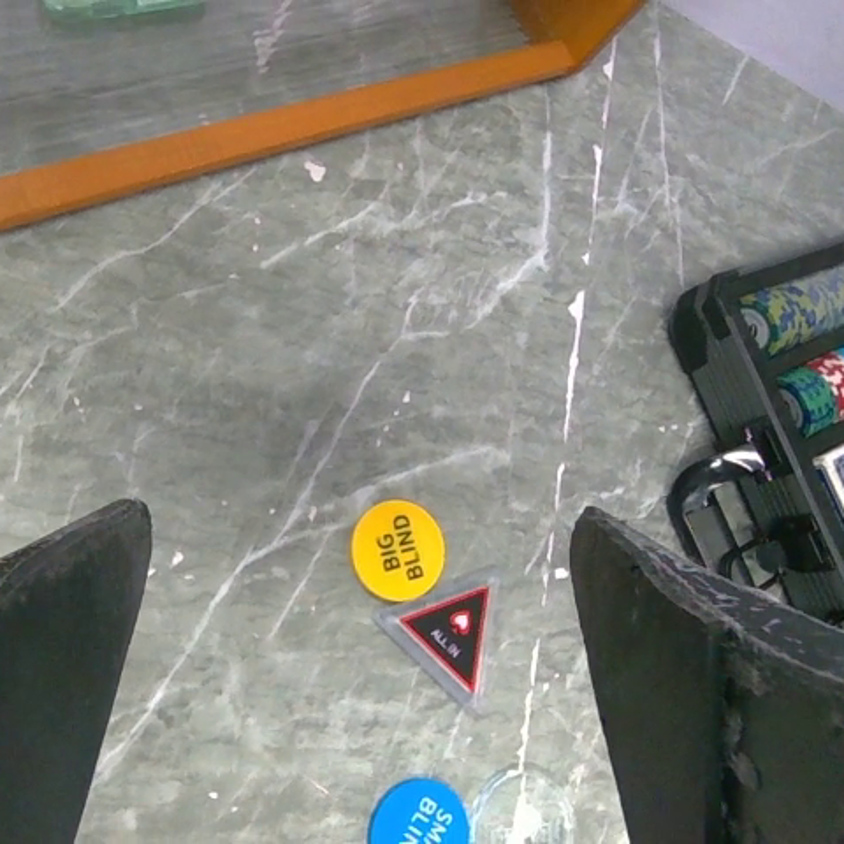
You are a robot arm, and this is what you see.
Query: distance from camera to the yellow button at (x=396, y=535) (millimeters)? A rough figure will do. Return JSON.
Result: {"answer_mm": 380}
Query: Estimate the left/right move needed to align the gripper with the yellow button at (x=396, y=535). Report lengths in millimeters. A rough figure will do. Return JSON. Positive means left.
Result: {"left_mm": -10}
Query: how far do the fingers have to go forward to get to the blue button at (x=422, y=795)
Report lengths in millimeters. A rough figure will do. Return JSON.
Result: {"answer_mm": 9}
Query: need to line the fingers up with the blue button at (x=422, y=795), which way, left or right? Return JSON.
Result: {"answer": "right"}
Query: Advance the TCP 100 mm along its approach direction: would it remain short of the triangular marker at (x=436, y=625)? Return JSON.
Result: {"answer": false}
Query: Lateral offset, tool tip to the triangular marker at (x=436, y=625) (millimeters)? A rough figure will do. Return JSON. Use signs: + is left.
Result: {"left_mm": -30}
